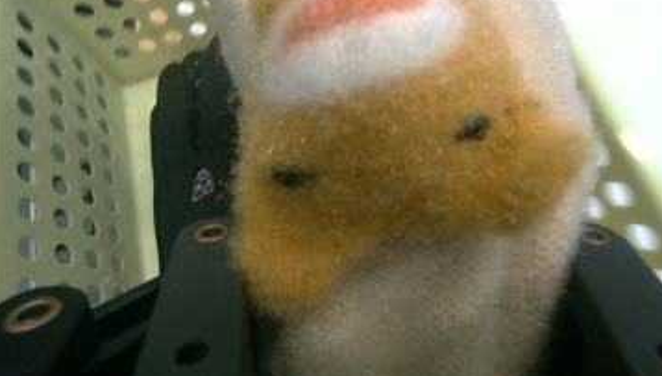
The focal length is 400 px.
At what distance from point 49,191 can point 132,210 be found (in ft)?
0.16

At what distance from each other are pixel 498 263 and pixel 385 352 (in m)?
0.02

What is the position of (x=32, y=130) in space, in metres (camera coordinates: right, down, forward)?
(-0.124, -0.024, 0.172)

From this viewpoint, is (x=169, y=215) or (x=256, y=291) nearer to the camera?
(x=256, y=291)

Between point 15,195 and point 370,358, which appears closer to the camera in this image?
point 370,358

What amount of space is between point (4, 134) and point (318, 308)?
0.16m

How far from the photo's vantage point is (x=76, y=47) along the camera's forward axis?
0.706 feet

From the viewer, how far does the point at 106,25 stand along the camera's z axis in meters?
0.21

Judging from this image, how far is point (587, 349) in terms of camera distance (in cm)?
6.0

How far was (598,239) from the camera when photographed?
0.08m

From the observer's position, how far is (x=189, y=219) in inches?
7.20

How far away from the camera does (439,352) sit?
66 mm

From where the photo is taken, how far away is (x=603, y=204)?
13.6 cm

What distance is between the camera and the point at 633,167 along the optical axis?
0.12 meters

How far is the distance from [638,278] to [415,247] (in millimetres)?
40

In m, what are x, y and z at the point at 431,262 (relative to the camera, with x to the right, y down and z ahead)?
(0.016, 0.011, 0.061)

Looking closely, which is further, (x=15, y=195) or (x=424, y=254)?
(x=15, y=195)

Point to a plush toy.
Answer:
[405,171]
